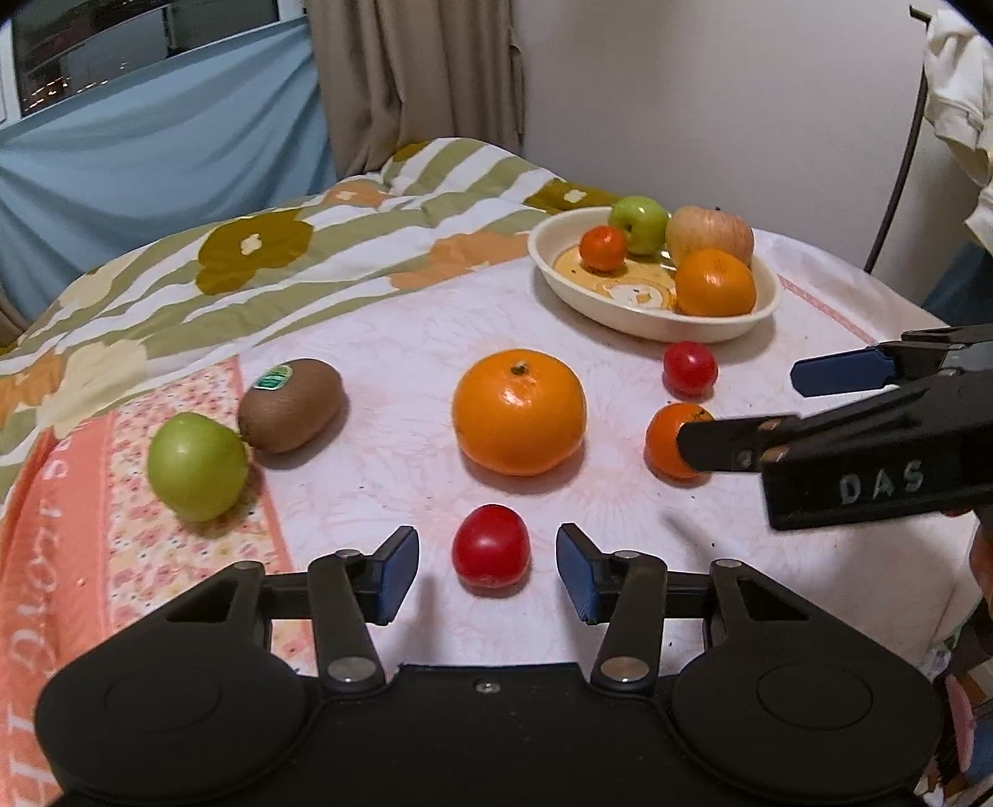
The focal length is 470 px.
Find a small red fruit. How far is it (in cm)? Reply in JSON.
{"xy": [491, 547], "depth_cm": 16.5}
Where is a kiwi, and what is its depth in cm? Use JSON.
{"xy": [290, 404], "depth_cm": 21.3}
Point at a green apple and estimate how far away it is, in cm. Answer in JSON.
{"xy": [197, 466], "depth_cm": 17.8}
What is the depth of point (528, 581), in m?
0.18
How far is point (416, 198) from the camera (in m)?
0.88
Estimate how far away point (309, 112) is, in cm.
108.9
